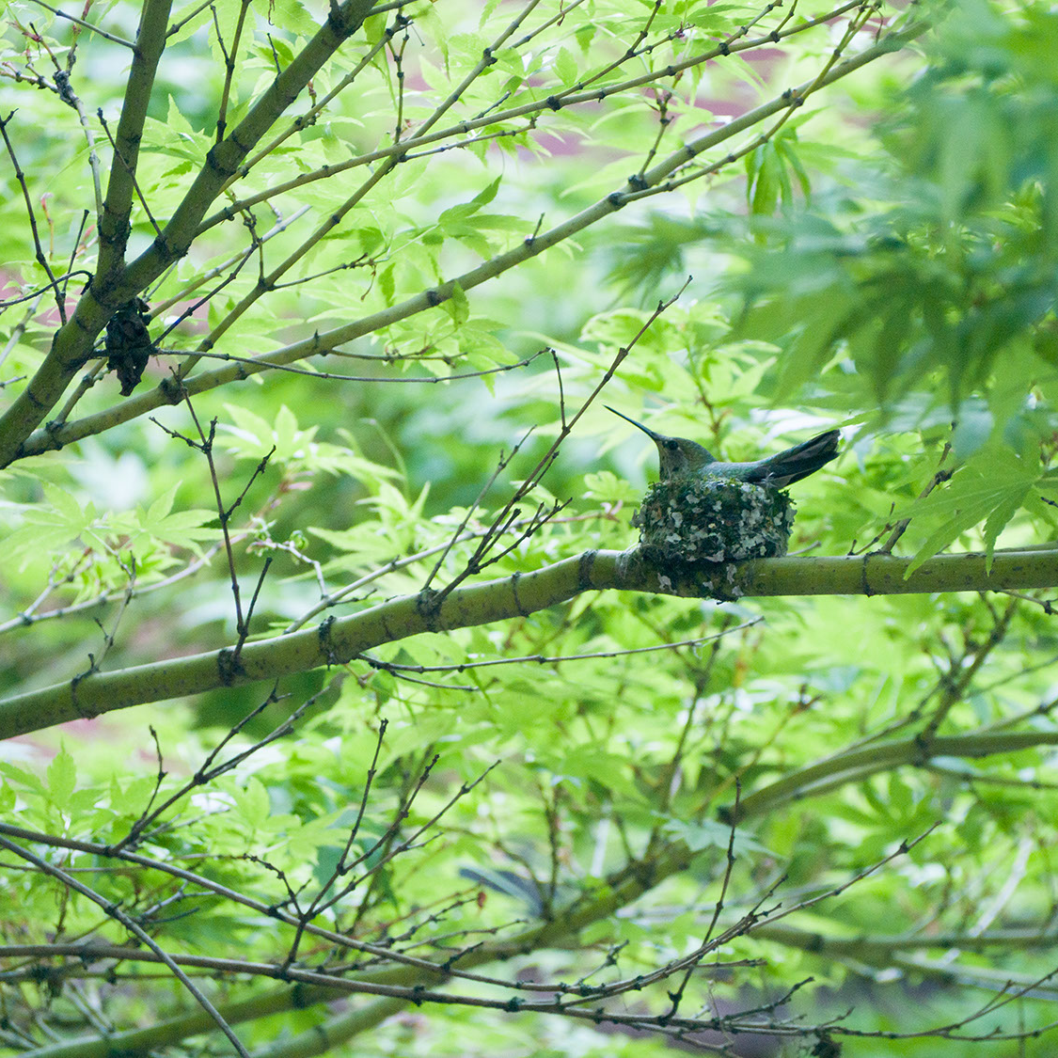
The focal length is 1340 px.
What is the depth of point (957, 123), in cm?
26.5
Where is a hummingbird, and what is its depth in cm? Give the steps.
Pixel: (752, 473)
Opposite edges: (603, 405), (834, 459)
Size in the image = √((834 - 603)² + (459 - 405)²) = 237 px
True size ≈ 8.1 cm
Depth = focal length · true size / size in the image = 1340 · 8.1 / 237 = 45.8 cm
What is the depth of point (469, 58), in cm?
42.4
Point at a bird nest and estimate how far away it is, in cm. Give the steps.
Pixel: (713, 521)
Opposite edges: (633, 522), (792, 521)
Size in the image = √((792 - 633)² + (522 - 521)²) = 159 px
True size ≈ 5.1 cm
Depth = focal length · true size / size in the image = 1340 · 5.1 / 159 = 43.0 cm
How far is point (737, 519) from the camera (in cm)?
42.9
